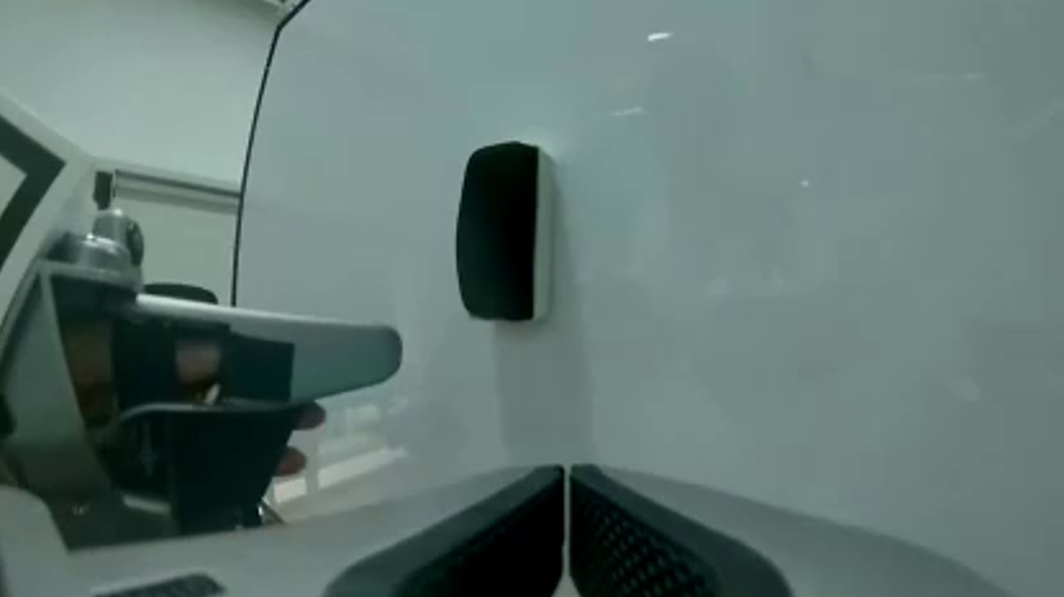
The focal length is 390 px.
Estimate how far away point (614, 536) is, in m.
0.08
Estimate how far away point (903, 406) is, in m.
0.14
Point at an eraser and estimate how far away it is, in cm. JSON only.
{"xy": [498, 231], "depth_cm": 21.8}
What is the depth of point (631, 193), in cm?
22.1
